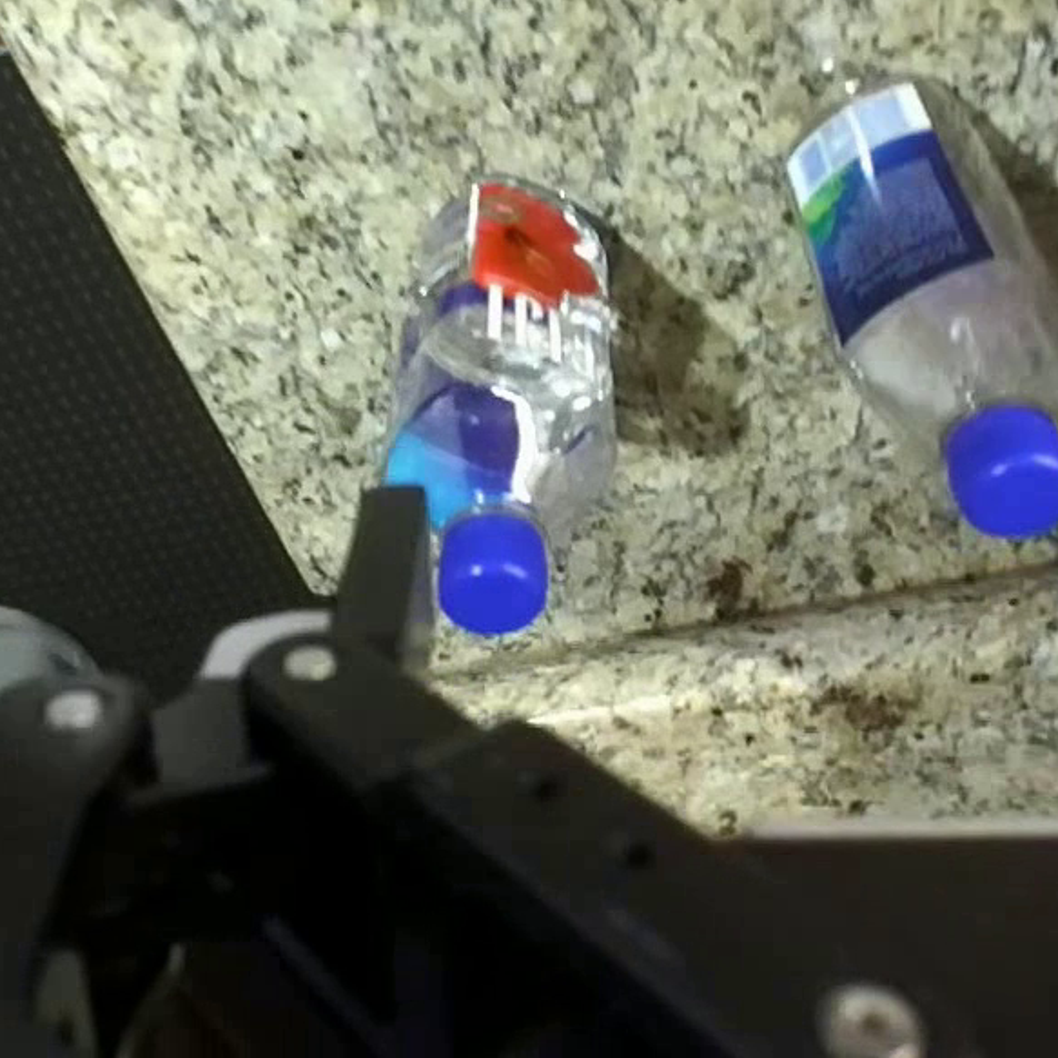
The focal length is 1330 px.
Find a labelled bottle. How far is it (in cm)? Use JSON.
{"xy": [955, 320], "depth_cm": 35.3}
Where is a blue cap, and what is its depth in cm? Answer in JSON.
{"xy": [1013, 470], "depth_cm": 32.9}
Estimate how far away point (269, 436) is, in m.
0.559
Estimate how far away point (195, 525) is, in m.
1.760
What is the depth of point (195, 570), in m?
1.815
